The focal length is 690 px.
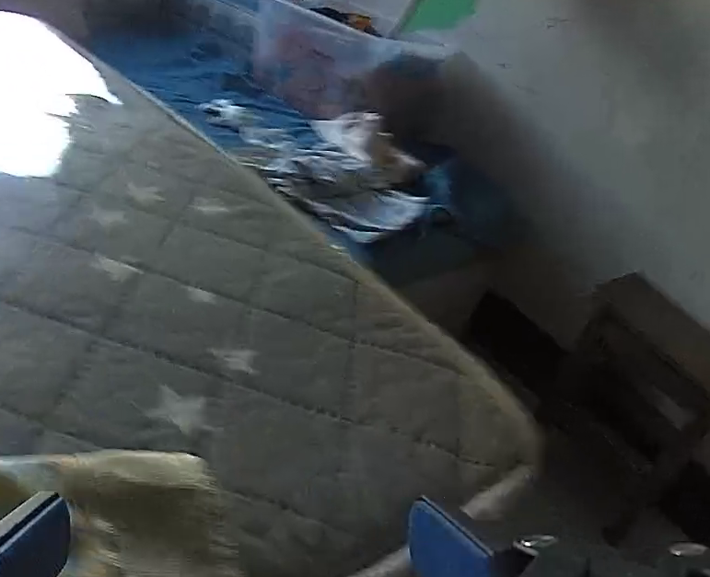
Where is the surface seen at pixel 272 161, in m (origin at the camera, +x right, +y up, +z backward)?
(-0.148, 0.233, -1.234)

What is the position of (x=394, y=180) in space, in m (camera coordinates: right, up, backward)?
(0.079, 0.207, -1.312)

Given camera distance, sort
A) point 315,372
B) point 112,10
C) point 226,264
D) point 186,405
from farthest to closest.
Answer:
point 112,10 → point 226,264 → point 315,372 → point 186,405

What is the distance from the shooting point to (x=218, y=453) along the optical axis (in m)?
0.23

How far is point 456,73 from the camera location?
156.1 cm

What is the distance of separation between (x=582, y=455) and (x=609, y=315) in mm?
355

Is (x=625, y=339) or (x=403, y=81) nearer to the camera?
(x=625, y=339)

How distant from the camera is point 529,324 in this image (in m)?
1.53

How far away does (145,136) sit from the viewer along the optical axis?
1.458ft

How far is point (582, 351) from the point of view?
4.037 ft

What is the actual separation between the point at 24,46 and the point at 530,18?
116.4cm

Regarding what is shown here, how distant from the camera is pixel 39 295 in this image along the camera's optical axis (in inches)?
10.52

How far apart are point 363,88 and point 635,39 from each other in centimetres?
59.6

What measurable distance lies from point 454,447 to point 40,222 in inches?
8.82

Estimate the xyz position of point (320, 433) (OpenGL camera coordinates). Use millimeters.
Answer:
(-13, -55, -254)

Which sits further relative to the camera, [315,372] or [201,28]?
[201,28]

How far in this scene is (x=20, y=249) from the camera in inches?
11.45

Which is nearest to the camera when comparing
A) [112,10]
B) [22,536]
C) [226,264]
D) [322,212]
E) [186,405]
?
[22,536]

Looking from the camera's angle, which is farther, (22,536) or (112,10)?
(112,10)

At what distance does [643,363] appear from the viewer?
1134mm

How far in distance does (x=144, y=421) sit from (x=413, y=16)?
1332 mm

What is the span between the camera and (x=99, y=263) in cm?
30.1

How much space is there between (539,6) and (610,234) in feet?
1.68
